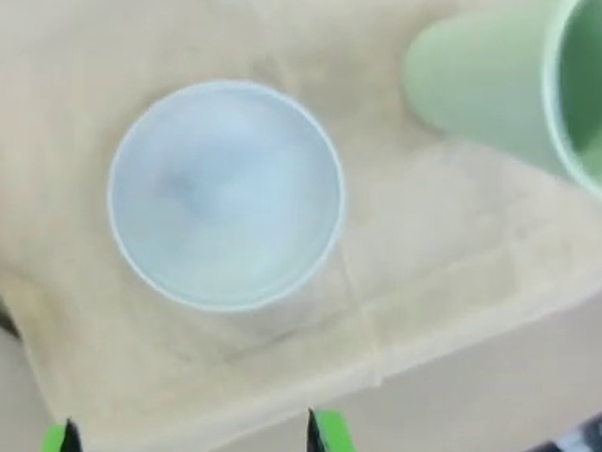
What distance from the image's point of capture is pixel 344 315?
349mm

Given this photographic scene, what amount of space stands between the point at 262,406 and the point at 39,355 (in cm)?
14.9

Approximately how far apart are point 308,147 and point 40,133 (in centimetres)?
14.9

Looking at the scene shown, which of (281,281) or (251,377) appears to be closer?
(281,281)

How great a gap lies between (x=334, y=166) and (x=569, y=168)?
0.409 ft

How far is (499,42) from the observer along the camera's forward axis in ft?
0.663

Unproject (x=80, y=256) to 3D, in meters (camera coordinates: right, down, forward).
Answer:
(-0.128, 0.016, 0.320)

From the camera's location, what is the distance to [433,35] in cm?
28.3

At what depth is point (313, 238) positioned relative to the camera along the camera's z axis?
0.983ft

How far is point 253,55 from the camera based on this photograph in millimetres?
310

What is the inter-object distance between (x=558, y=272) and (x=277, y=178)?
0.199 meters

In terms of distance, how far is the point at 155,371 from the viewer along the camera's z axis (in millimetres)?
331

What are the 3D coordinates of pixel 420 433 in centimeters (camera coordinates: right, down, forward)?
(9.1, 15.1, 40.4)

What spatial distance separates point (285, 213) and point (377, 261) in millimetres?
70

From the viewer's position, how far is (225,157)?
314 mm

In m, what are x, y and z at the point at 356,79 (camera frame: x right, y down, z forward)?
(0.033, -0.083, 0.323)

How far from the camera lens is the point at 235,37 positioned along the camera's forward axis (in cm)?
30.6

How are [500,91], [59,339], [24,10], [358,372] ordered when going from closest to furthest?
[500,91], [24,10], [59,339], [358,372]

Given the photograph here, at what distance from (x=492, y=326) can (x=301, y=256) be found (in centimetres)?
17.0

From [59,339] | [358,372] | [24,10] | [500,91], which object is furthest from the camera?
[358,372]

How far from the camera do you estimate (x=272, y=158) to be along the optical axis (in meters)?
0.318

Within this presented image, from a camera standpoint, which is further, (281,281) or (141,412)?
(141,412)

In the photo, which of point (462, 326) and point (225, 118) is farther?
point (462, 326)
